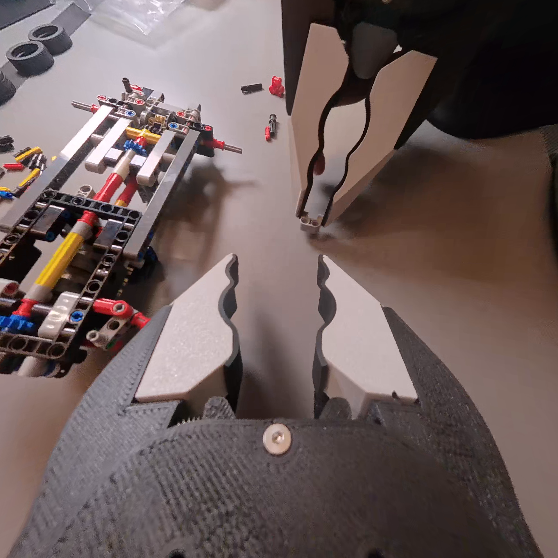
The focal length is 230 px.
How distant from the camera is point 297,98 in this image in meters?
0.14

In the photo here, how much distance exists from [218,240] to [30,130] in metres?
0.25

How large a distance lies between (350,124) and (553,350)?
9.58 inches

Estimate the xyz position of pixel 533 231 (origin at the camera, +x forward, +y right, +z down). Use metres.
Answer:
(0.184, 0.201, -0.037)

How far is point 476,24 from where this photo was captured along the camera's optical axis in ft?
0.35

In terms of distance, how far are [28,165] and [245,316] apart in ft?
0.83

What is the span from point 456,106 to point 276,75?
0.19 meters

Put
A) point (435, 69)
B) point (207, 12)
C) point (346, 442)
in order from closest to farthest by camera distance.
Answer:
point (346, 442) < point (435, 69) < point (207, 12)

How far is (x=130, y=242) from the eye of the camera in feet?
0.44

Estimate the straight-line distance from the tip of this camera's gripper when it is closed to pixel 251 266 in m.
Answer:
0.03

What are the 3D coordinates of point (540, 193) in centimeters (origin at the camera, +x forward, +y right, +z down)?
(19.9, 22.2, -7.3)

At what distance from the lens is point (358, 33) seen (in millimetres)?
134

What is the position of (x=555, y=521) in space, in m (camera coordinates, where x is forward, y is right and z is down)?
(0.118, 0.139, 0.122)

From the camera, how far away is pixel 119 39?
30.9 centimetres

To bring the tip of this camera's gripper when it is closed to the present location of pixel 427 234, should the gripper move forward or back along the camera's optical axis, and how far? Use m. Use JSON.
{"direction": "forward", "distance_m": 0.033}

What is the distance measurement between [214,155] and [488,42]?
0.28m

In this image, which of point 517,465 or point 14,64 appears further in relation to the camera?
point 14,64

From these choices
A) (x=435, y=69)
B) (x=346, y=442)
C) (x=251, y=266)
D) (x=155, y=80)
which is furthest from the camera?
(x=155, y=80)

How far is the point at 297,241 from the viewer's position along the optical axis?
18.6 centimetres

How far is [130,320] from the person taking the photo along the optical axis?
12.5 cm

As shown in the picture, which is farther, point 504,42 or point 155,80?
point 155,80

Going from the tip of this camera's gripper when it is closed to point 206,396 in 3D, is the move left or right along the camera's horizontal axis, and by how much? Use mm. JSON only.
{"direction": "left", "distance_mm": 20}

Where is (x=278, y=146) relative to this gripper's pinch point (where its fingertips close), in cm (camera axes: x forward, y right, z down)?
(7.5, 0.0, -11.5)

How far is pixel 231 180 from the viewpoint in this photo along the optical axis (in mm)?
212

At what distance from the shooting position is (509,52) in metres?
0.22

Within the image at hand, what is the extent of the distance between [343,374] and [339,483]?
0.03m

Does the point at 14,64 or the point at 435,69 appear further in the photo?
the point at 14,64
